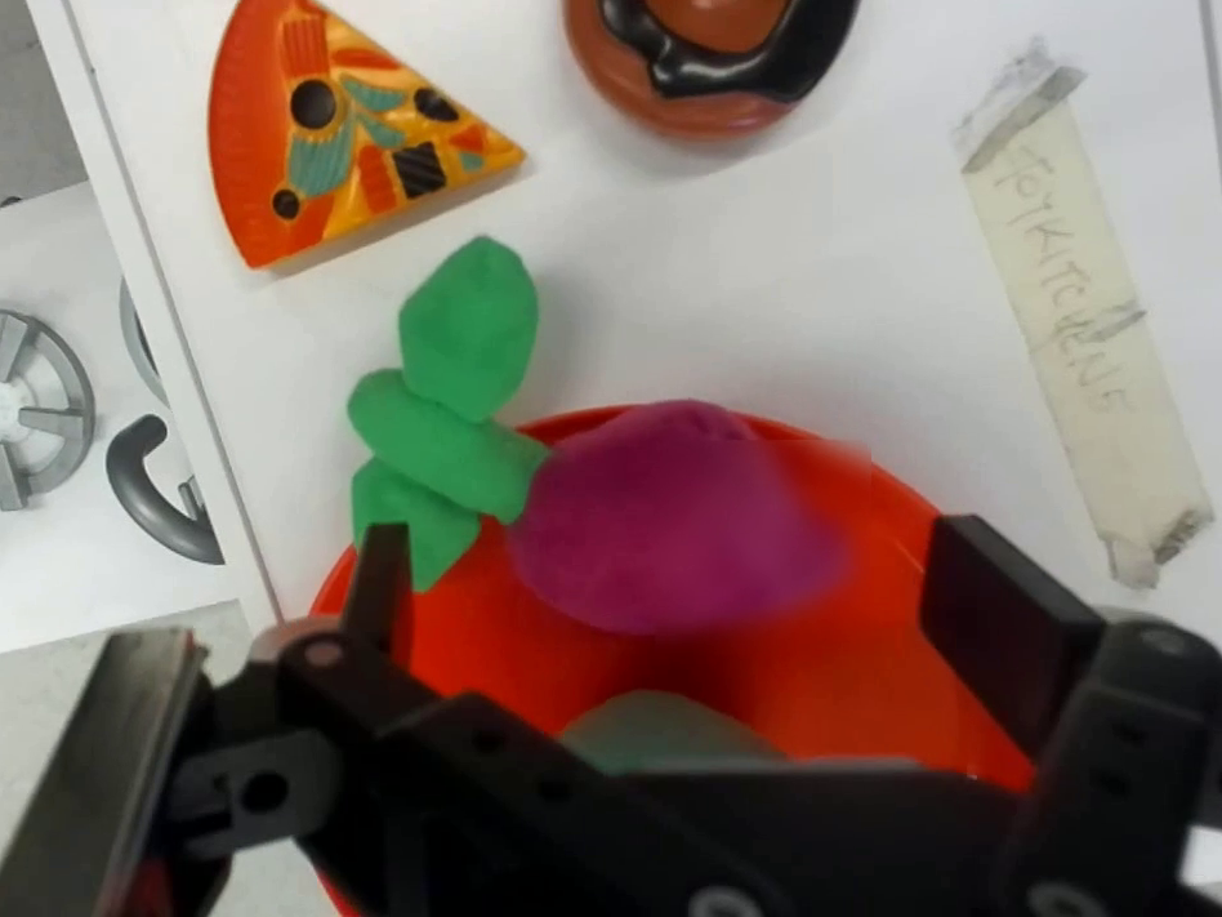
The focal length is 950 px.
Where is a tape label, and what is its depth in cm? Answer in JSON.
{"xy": [1089, 337], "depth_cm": 21.6}
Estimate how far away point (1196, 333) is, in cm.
21.1
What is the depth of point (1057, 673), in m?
0.127
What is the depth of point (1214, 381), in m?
0.212
